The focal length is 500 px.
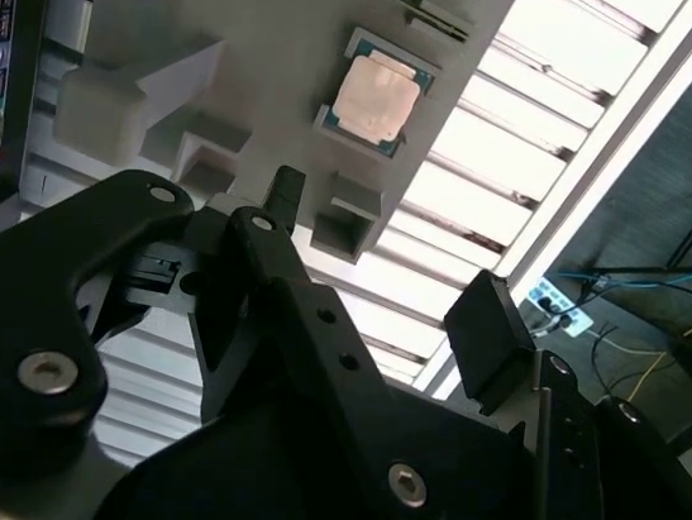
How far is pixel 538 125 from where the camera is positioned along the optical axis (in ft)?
1.054

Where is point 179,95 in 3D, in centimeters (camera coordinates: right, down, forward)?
(-8.5, -8.4, 25.6)

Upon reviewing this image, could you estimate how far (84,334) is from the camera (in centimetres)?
6.6

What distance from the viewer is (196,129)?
0.297 m

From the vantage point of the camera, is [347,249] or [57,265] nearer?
[57,265]

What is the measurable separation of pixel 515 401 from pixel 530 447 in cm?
2.6

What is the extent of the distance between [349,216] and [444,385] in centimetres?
18.2

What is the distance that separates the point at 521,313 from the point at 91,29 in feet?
4.277

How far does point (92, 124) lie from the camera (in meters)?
0.184

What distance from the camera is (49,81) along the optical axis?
32.0 centimetres

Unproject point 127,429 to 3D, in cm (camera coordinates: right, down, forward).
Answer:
(-21.0, 16.3, 48.0)

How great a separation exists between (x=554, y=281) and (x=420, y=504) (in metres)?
1.370

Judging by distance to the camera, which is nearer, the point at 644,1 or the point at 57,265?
the point at 57,265

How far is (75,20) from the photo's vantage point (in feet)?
0.987

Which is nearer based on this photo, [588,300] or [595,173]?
[595,173]

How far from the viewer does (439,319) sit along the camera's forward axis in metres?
0.400

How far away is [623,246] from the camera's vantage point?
127.1cm

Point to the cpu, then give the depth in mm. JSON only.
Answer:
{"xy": [376, 94], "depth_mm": 294}
